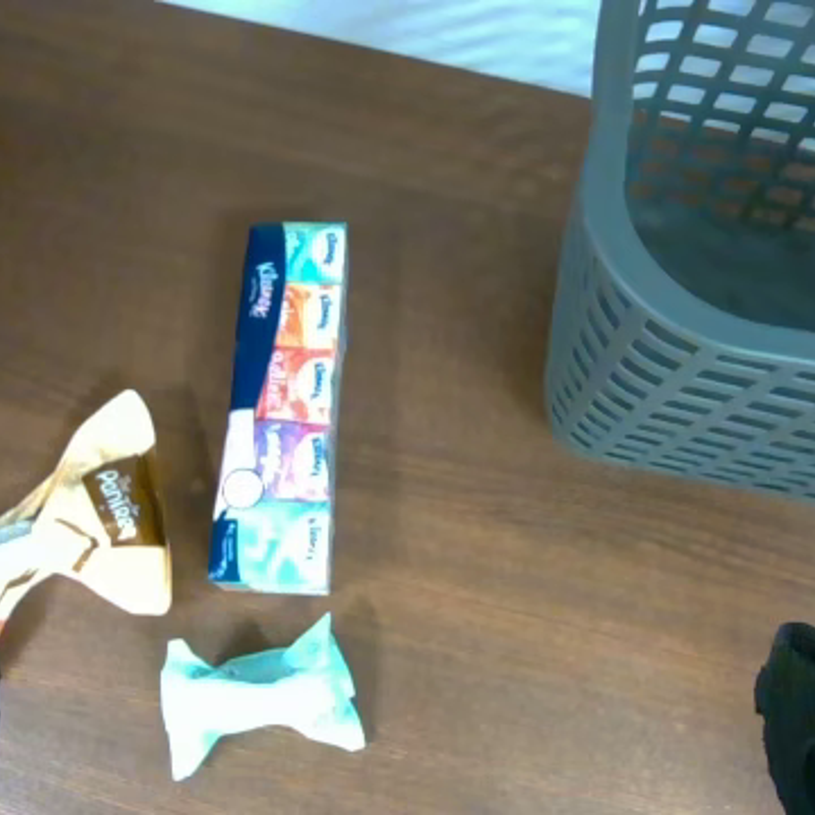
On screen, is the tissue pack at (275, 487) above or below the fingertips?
above
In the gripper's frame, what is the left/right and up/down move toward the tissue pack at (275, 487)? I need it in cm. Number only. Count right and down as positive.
[-8.6, 18.0]
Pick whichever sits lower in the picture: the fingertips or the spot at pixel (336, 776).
the spot at pixel (336, 776)
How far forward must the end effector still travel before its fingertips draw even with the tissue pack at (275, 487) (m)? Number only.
0.330
